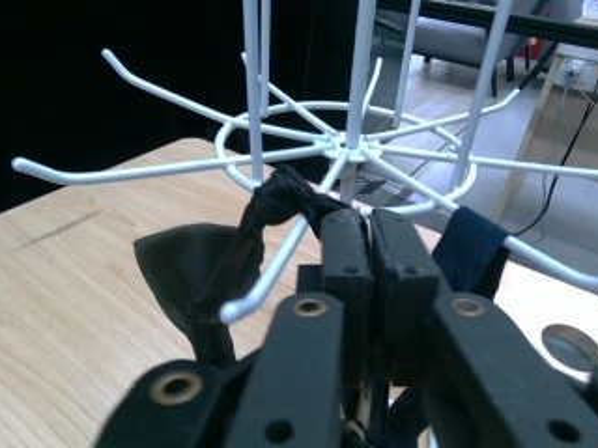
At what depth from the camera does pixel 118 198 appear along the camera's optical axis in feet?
1.58

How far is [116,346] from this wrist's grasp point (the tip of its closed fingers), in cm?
27.6

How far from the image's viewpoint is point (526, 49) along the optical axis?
3.38 meters

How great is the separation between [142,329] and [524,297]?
34.0cm

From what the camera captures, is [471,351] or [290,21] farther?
[290,21]

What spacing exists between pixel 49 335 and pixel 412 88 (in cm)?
289.0

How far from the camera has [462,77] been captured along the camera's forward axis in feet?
10.19

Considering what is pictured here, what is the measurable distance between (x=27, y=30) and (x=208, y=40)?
0.52 meters

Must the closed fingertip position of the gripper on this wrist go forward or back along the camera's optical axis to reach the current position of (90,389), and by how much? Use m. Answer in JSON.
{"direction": "forward", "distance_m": 0.182}

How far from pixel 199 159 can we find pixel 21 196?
750 millimetres

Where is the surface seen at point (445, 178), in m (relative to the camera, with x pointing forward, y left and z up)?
(1.817, -0.676, 0.210)

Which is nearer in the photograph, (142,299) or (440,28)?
(142,299)

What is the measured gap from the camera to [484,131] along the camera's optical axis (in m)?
2.26

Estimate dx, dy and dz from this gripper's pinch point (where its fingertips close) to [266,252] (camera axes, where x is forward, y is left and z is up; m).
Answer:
(0.301, 0.050, -0.023)

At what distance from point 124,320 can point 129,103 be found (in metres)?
1.02

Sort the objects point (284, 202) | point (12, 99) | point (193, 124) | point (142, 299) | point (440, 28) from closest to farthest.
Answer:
1. point (284, 202)
2. point (142, 299)
3. point (12, 99)
4. point (193, 124)
5. point (440, 28)

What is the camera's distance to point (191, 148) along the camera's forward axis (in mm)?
586

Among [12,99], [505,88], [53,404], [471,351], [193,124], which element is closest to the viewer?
[471,351]

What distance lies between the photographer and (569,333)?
0.34 metres

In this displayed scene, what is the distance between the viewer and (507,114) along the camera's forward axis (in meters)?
2.48

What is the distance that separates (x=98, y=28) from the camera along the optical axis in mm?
1049

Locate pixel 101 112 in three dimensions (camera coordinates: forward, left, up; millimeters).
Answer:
(1146, 532, 303)

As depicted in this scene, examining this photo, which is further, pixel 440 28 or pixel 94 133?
pixel 440 28

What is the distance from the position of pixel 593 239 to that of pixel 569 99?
65.5cm

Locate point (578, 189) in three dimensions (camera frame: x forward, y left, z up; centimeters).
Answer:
(178.3, -130.3, 16.1)

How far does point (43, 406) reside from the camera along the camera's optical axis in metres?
0.28

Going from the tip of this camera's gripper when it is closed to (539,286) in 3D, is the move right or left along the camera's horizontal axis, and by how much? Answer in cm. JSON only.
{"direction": "right", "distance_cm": 22.0}
